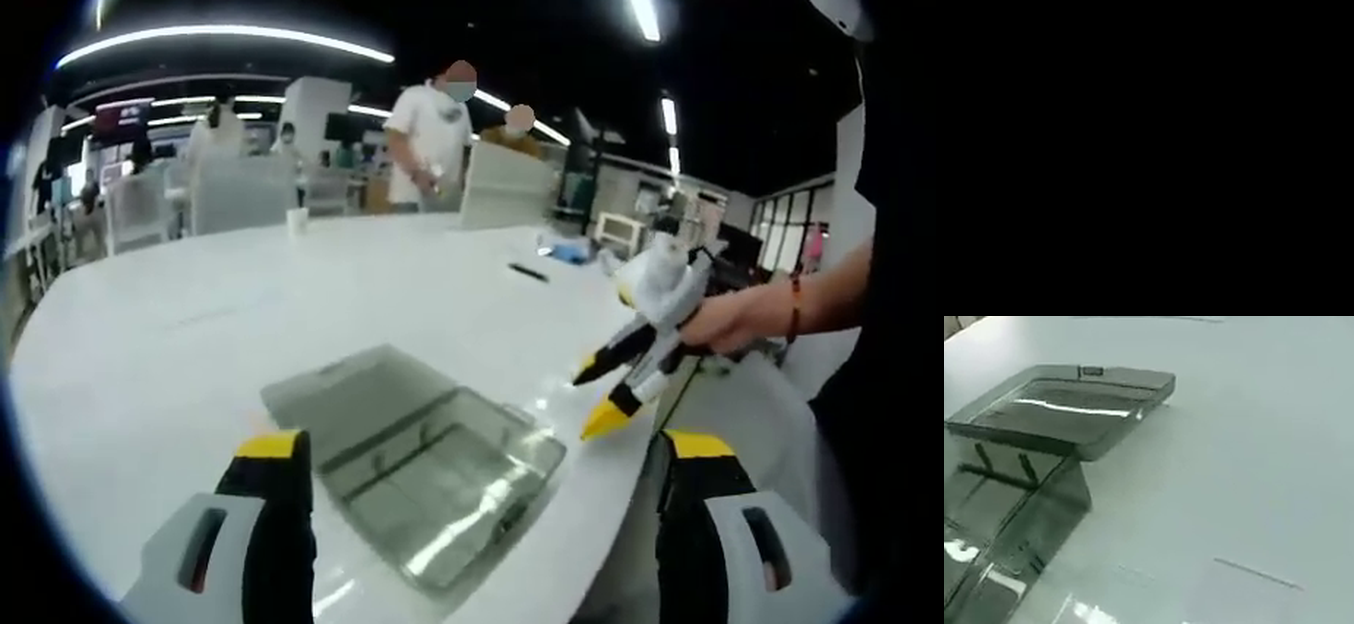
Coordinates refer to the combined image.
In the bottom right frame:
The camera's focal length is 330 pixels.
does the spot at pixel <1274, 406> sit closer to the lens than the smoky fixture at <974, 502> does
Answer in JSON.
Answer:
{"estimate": false}
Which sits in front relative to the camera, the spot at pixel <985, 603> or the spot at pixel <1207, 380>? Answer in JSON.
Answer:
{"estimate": "spot at pixel <985, 603>"}
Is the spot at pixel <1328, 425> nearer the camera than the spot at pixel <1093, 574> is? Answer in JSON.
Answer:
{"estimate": false}
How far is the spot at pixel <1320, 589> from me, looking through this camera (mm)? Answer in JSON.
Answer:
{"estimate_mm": 147}
